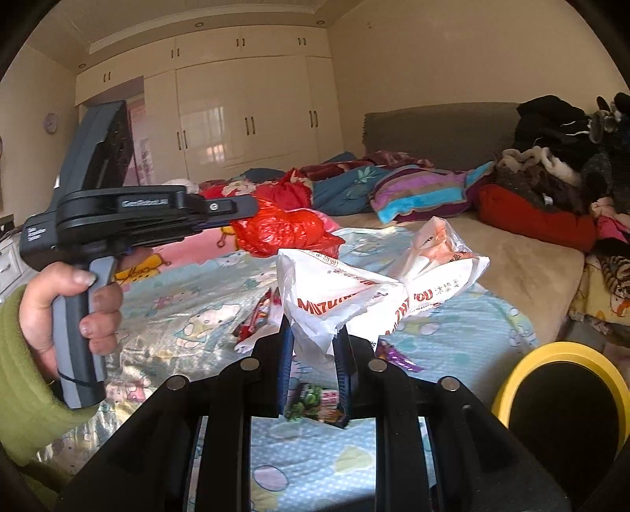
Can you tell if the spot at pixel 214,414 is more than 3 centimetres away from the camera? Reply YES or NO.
YES.
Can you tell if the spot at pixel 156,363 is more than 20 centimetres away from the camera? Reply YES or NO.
YES.
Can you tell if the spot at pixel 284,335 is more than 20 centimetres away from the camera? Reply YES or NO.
NO.
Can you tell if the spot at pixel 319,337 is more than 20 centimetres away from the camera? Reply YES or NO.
NO.
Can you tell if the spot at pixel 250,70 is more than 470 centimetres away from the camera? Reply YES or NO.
NO.
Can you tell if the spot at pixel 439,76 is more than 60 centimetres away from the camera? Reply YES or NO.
YES.
